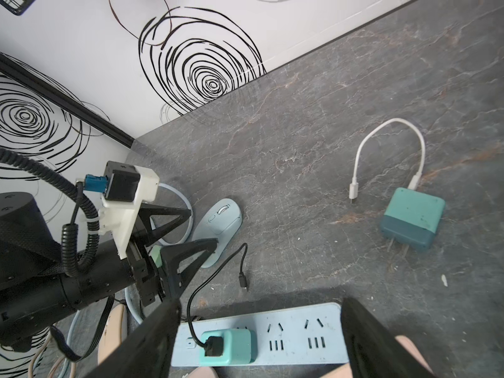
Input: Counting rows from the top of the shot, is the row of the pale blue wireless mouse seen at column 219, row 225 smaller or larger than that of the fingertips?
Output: smaller
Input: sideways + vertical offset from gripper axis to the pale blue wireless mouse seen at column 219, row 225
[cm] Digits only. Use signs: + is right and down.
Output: [-6.4, 10.1]
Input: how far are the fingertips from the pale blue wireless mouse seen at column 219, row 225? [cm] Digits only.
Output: 23.2
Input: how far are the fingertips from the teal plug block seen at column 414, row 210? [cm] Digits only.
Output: 18.0
